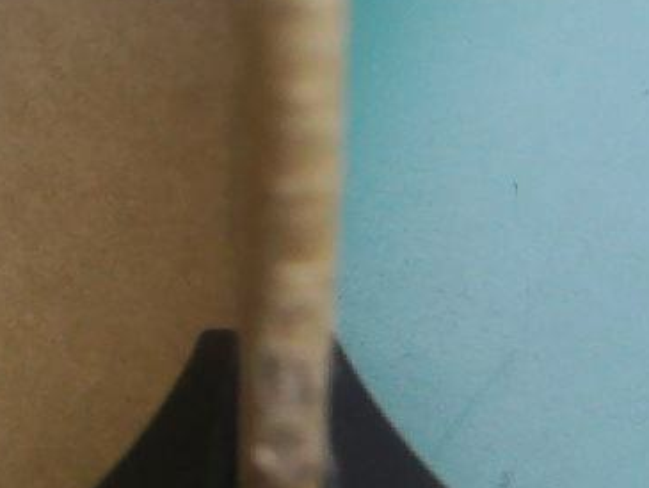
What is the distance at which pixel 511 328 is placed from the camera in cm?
44.2

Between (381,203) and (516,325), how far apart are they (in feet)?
0.30

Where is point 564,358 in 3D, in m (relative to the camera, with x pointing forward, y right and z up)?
(0.435, 0.113, -0.053)

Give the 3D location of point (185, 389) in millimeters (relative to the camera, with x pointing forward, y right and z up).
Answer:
(101, -16, -16)

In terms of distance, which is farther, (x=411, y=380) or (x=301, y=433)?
(x=411, y=380)

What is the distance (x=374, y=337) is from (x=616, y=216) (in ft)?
0.45

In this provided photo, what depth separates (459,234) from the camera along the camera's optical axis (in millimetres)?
461

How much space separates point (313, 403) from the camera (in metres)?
0.10

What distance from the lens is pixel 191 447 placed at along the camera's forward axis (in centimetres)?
8.9

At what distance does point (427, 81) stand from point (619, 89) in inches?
3.99

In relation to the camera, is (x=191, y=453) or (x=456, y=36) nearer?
(x=191, y=453)

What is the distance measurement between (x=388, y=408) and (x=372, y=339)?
0.112 feet

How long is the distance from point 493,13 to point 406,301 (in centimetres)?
18.1

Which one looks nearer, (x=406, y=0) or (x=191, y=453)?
(x=191, y=453)

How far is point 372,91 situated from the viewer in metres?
0.49

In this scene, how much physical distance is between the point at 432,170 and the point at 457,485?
0.519 ft

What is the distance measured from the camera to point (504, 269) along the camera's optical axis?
0.45 meters

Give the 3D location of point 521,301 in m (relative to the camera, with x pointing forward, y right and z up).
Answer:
(0.446, 0.096, -0.028)

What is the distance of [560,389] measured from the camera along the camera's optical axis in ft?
1.41

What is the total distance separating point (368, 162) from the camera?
479 mm

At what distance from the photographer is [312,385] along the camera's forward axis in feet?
0.34
